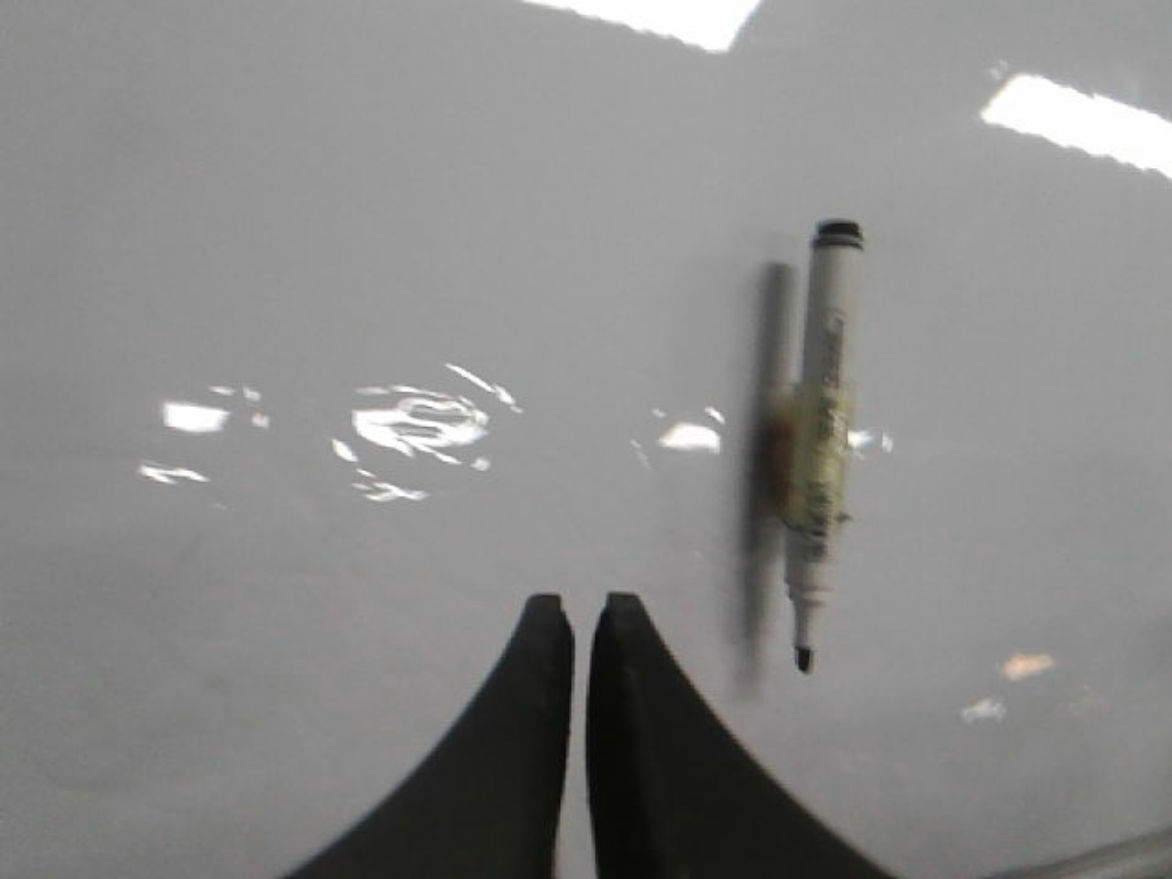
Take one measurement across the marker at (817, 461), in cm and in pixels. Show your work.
Physical size ≈ 13.6 cm
Opposite edges: (805, 673), (831, 221)
Size in the image = √((831 − 805)² + (673 − 221)²) = 453 px
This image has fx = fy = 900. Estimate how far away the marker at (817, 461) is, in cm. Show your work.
Depth = focal length × physical size ÷ size in the image = 900 × 13.6 ÷ 453 = 27.0 cm
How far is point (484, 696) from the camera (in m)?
0.09
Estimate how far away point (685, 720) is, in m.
0.08
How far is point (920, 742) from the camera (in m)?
0.30
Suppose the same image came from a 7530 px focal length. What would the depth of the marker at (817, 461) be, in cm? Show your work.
Depth = focal length × physical size ÷ size in the image = 7530 × 13.6 ÷ 453 = 226.1 cm
